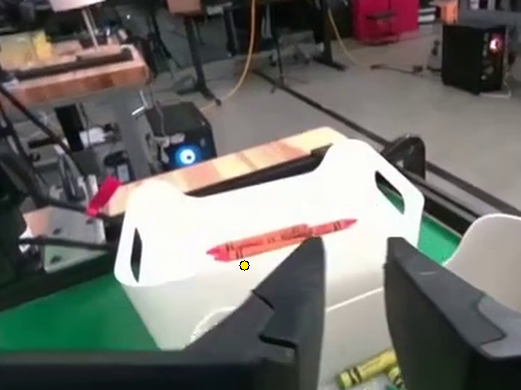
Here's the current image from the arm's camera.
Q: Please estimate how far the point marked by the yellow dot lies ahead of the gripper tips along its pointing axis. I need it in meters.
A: 0.13
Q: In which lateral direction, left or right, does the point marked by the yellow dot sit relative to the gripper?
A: left
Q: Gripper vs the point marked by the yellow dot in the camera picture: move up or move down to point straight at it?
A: down
